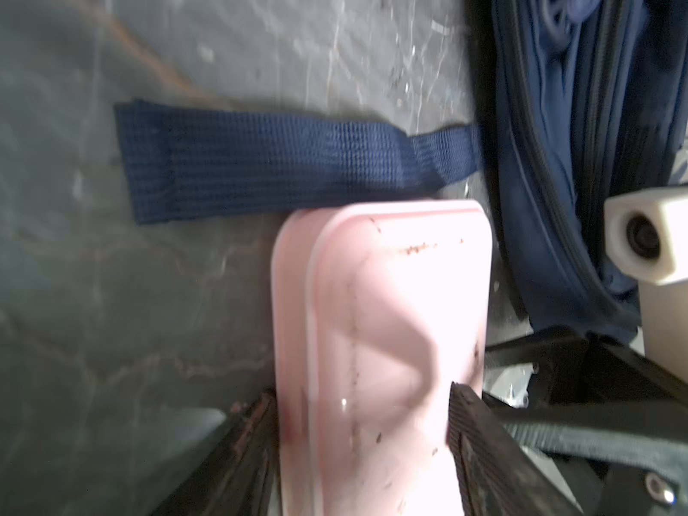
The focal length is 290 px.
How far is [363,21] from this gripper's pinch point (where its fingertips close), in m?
0.12

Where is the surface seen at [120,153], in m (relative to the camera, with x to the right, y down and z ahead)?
(-0.048, -0.021, 0.066)

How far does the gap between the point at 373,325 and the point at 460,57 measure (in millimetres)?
130

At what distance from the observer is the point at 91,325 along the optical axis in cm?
6.8

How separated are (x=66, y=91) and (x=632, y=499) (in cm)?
19.3

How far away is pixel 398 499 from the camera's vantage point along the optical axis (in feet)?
0.31

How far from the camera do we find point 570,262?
0.15 meters

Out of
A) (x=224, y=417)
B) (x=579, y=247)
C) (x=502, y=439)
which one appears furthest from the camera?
(x=579, y=247)

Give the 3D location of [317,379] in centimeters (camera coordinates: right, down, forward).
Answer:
(-0.6, 2.9, 7.5)

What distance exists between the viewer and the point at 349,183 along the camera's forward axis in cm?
10.1

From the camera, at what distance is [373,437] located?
85 millimetres

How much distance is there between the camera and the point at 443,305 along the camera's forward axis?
0.306ft

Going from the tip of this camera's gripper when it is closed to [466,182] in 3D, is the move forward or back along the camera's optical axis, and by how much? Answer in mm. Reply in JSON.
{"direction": "forward", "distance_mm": 54}

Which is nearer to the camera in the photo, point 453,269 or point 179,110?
point 179,110

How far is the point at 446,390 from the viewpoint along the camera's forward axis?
10.0 centimetres

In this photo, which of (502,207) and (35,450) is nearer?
(35,450)

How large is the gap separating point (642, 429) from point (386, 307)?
0.10 m

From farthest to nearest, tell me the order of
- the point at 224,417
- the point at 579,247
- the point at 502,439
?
the point at 579,247 → the point at 224,417 → the point at 502,439

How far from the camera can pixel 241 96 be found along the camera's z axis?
0.258ft

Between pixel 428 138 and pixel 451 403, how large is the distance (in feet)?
0.33

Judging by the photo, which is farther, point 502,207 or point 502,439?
point 502,207

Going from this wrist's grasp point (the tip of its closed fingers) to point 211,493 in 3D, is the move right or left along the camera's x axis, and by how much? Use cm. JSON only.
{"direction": "left", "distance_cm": 3.4}

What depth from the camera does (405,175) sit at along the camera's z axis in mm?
115

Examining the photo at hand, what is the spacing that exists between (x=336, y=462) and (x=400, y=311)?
0.04 metres

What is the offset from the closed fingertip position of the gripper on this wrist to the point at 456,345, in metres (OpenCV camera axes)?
(0.033, -0.018, 0.005)

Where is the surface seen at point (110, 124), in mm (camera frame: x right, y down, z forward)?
(-49, -27, 64)

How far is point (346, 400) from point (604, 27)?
18.4 cm
